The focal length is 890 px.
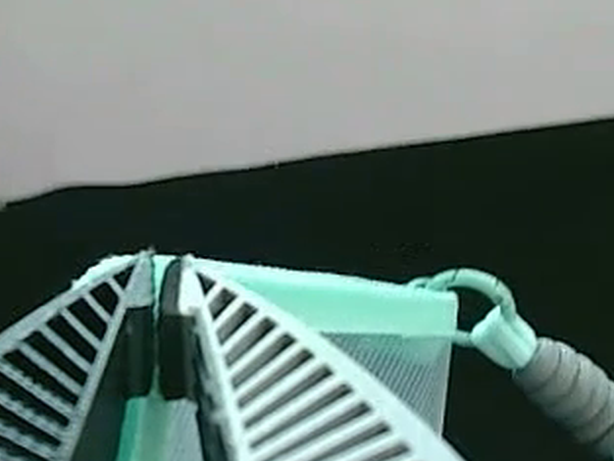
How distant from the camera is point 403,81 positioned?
606 millimetres

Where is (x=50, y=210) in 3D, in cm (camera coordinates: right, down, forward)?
(-18.5, -1.3, 63.1)

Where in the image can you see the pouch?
(305,297)

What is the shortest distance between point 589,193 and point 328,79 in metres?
0.184

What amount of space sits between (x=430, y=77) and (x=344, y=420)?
53.3 cm

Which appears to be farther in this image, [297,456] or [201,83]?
[201,83]

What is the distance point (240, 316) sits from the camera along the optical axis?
120mm

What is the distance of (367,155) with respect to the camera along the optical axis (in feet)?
2.084

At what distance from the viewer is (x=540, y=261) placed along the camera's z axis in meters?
0.562

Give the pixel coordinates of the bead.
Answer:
[579, 395]

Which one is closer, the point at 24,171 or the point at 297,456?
the point at 297,456

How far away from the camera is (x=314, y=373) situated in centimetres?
10.6

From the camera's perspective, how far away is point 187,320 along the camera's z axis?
12.2cm

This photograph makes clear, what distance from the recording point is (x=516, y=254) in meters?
0.564

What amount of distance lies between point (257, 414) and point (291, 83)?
0.498 meters

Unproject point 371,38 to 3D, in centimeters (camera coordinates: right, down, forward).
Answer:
(4.2, -12.5, 57.5)

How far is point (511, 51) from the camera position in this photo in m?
0.606

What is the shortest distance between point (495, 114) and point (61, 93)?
29.9 centimetres
